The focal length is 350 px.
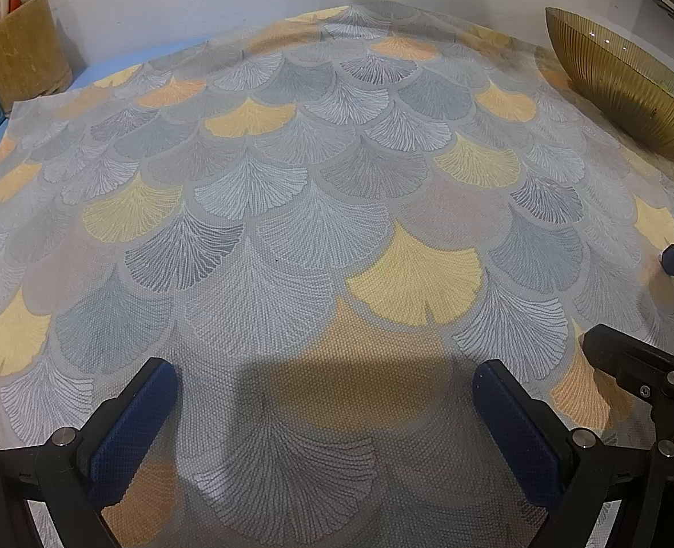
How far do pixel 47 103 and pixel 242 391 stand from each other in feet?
1.021

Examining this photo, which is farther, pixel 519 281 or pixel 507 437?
pixel 519 281

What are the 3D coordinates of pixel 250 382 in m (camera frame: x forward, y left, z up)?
(0.103, 0.026, -0.034)

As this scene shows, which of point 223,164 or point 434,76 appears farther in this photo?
point 434,76

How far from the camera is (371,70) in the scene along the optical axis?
19.4 centimetres

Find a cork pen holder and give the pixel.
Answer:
[23, 51]

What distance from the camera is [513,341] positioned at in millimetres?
112

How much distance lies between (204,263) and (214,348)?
0.114 feet

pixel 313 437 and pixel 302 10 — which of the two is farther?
pixel 302 10

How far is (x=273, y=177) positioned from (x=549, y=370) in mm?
139

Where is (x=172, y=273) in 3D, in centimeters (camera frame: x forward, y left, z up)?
(12.3, 6.2, 0.0)

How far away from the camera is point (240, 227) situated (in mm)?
136

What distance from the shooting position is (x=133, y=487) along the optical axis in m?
0.079

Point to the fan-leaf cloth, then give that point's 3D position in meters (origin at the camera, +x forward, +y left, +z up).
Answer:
[326, 234], at (0.135, 0.004, 0.015)

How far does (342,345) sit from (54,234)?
0.149 metres

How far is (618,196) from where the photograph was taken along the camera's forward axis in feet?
0.538

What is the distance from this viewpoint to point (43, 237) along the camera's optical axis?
131 mm

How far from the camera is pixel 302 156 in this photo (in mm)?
162

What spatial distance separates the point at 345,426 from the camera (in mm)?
96
